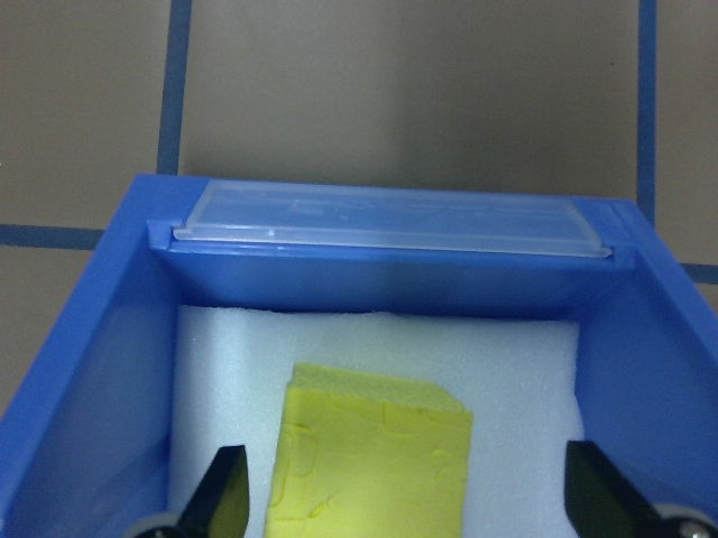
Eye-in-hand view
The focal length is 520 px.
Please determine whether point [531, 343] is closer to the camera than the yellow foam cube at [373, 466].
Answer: No
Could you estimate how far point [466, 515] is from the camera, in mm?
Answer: 213 mm
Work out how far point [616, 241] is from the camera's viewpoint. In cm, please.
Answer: 19.1 cm
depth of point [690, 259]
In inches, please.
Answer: 10.3 in
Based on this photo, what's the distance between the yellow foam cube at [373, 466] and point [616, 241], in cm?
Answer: 11.9 cm
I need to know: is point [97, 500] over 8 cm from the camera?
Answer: Yes
